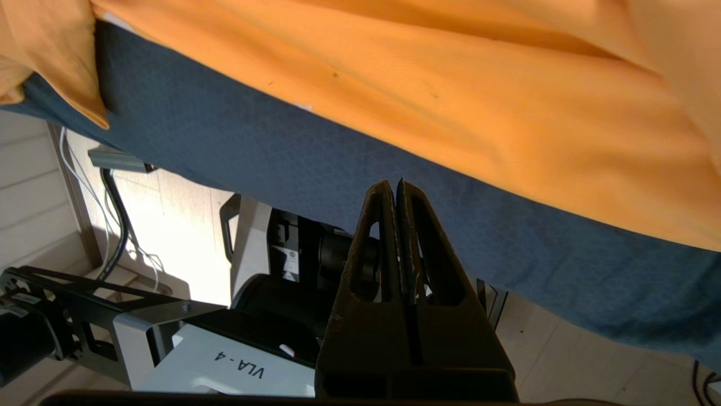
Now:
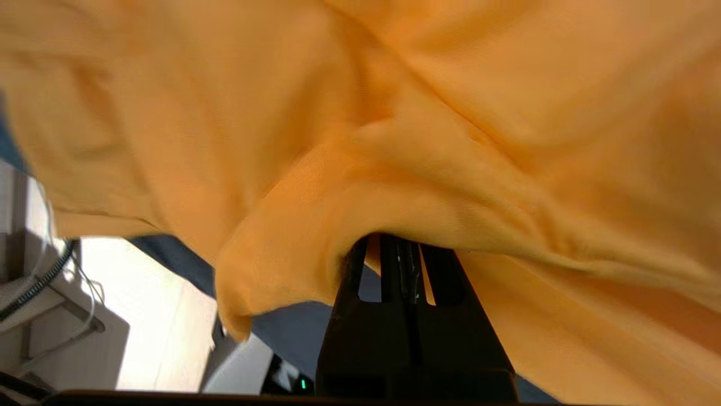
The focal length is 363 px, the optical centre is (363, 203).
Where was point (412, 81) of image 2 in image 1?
out of view
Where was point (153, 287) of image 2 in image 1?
[193, 245]
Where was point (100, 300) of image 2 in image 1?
[160, 268]
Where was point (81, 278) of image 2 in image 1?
[141, 254]
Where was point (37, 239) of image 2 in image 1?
[102, 232]
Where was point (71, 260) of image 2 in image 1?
[129, 241]
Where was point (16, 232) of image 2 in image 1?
[85, 230]
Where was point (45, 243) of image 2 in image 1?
[107, 233]
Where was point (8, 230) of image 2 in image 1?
[78, 228]
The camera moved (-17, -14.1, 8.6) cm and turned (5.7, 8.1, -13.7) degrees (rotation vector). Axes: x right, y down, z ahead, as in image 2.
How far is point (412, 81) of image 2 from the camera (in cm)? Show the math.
Same point in image 1: out of view, so can't triangulate
Depth ≈ 11.6 cm
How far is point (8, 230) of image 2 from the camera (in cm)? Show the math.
Same point in image 1: (78, 228)
Lens distortion: small
Corrected for the turn = (78, 228) rotated by (-5.7, -8.1, 13.7) degrees = (-19, 185)
Parallax in y = 185 - 230 = -45 px
Pixels from centre = 185 - 203 = -18 px
Depth = (focal length × move down - pixels from centre × move ahead) / parallax = (363 × (-14.1) - (-18) × 8.6) / (-45) = (-5118.3 - (-154.8)) / (-45) = -4963.5 / (-45) = 110.3 cm
